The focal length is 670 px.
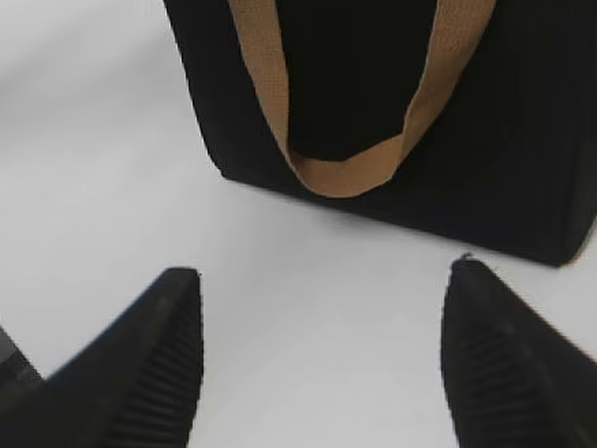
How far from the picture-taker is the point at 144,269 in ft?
1.426

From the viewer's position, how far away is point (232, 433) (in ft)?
1.193

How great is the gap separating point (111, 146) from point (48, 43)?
0.156 meters

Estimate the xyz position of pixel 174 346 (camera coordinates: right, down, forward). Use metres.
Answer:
(-0.019, 0.018, 0.104)

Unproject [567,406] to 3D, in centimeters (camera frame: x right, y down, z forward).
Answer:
(3.0, 2.1, 7.6)

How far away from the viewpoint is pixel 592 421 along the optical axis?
73 mm

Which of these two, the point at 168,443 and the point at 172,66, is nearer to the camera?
the point at 168,443

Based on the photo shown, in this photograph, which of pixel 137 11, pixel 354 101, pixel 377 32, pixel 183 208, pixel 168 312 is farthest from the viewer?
pixel 137 11

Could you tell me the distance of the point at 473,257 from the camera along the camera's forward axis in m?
0.381

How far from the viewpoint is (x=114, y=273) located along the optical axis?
17.28 inches

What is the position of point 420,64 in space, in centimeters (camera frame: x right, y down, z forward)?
(5.8, -7.6, 31.6)

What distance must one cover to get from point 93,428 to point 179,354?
0.033 metres

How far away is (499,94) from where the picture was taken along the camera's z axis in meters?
0.303

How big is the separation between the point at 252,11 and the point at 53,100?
26.9 centimetres

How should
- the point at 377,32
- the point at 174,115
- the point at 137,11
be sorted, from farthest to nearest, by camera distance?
the point at 137,11, the point at 174,115, the point at 377,32

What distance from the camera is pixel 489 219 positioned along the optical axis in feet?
1.180

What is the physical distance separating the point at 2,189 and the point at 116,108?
0.332ft

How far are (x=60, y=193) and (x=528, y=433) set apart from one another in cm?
45.5

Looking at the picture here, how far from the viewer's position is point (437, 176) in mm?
353

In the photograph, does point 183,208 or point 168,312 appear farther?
point 183,208

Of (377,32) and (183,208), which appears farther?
(183,208)

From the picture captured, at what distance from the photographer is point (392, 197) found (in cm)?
38.0

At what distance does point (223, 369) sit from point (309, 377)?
1.98 inches
